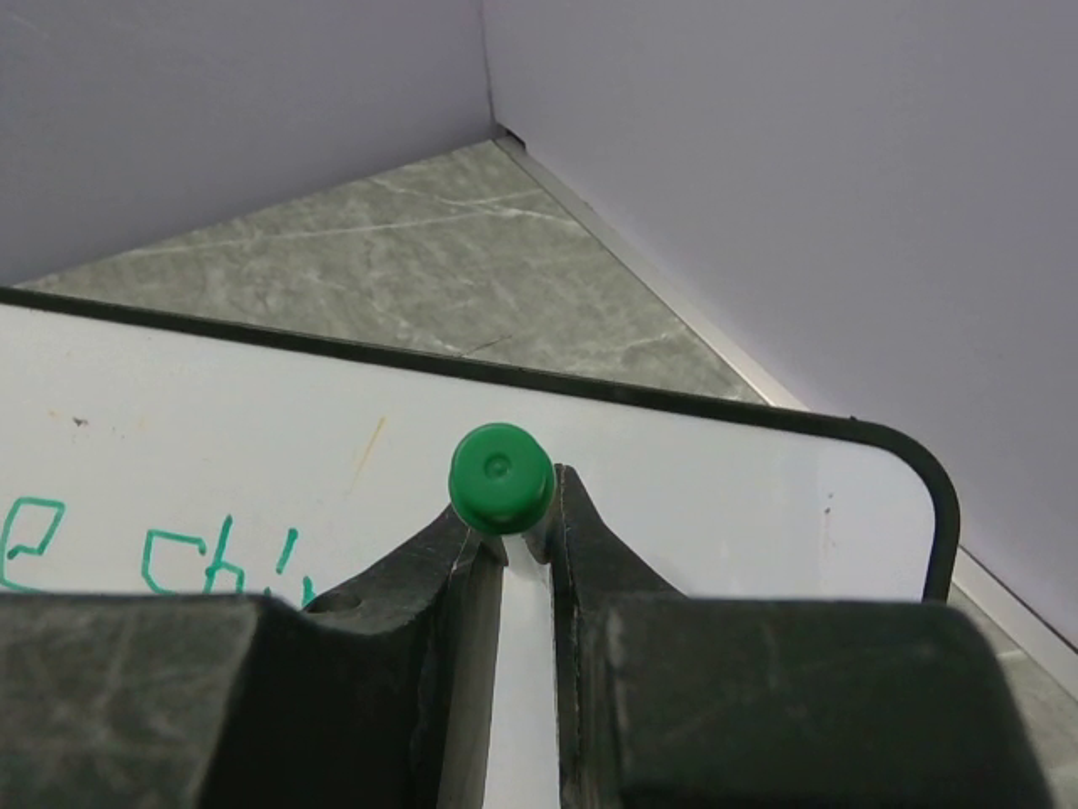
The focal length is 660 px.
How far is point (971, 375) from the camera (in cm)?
34.0
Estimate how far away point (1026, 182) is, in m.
0.279
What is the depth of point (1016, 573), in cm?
36.2
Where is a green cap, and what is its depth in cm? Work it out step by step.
Location: (499, 471)
Edge pixels: (496, 423), (506, 534)
Size in pixels = √((506 − 496)² + (534 − 423)²) = 111 px
Real size ≈ 1.6 cm
Distance = focal length × real size / size in pixels = 660 × 1.6 / 111 = 9.5 cm
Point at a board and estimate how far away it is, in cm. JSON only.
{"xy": [186, 454], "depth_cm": 21.8}
